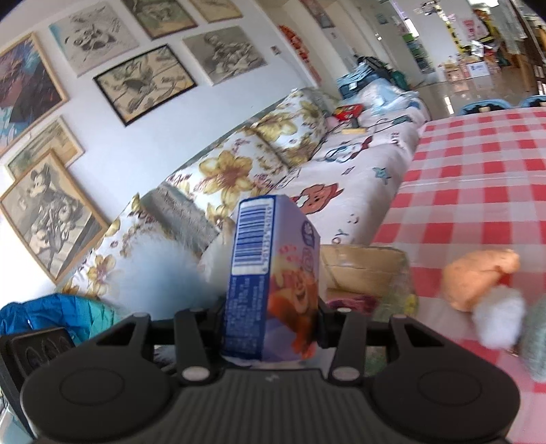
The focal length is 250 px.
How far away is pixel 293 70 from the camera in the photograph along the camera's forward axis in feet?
5.498

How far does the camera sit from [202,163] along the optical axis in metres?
1.002

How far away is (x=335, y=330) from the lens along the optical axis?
0.314 feet

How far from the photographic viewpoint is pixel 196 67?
119.5cm

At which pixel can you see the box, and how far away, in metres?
[362, 270], 0.306 metres

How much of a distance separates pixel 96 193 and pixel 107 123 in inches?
13.57

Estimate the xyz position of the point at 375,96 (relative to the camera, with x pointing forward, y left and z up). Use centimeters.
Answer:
(134.5, -65.9, 91.5)

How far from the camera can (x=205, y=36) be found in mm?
1205

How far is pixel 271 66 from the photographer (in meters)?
1.543

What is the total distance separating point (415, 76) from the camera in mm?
2916

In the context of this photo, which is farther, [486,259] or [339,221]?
[339,221]

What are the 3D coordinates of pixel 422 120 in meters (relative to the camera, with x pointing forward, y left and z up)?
(1.050, -0.780, 0.617)

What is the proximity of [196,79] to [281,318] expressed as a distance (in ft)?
4.985

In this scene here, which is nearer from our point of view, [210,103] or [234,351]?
[234,351]

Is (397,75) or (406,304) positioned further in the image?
(397,75)

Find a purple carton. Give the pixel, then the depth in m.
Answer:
(273, 287), 0.097 m

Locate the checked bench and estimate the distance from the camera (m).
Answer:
(478, 191), 0.336 m

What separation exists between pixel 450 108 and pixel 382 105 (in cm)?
135.3

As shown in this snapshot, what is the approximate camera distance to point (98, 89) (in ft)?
2.854

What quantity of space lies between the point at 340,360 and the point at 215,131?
1.428m
